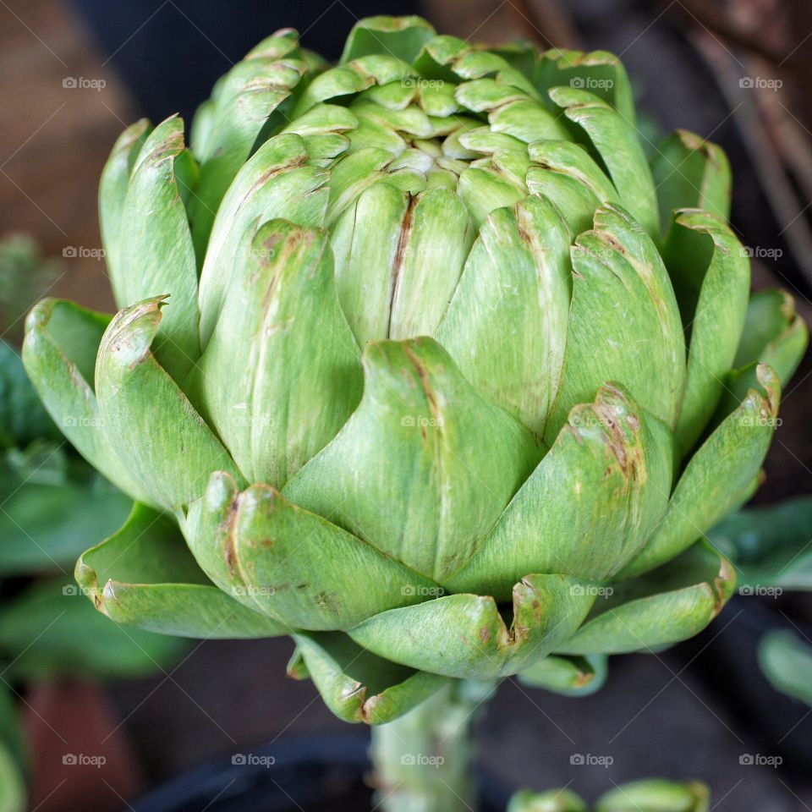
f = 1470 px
### the green artichoke at pixel x=421, y=366 further than 40 cm from cam
Yes or no?
No.

### the depth at pixel x=238, y=362 (centimetres)?
Roughly 20.1 cm.

### Need depth of pixel x=457, y=57 from the camera. Measure in centimetres.
Roughly 22.6 cm.

### Quick one: depth of pixel x=436, y=397 (centimetres)?
Roughly 19.2 cm.

### How far does the camera sit from pixel x=266, y=61 (centimetres)?
Roughly 22.2 cm.

### How far do you reckon the green artichoke at pixel x=421, y=366 is from pixel x=238, y=362 (centimetres)?
Roughly 2.7 cm.

